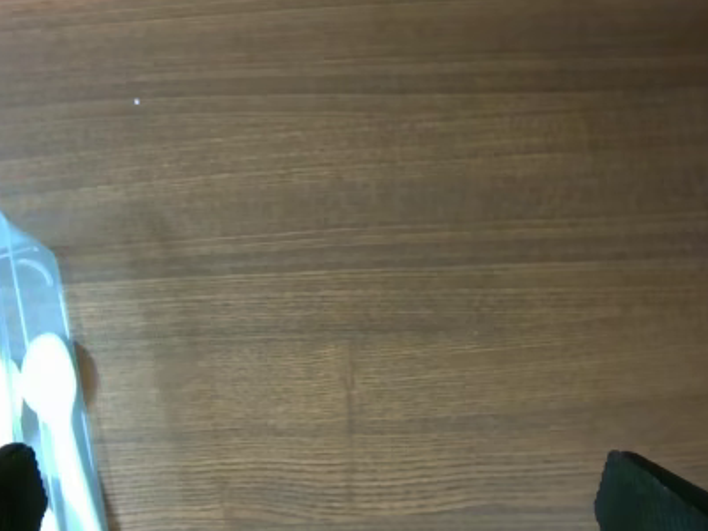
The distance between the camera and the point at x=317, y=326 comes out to 14 inches.
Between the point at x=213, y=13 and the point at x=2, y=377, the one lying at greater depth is the point at x=213, y=13.
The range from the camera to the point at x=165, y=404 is 13 inches.
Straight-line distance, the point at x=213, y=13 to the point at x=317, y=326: 10 inches.
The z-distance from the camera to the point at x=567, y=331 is 14 inches.
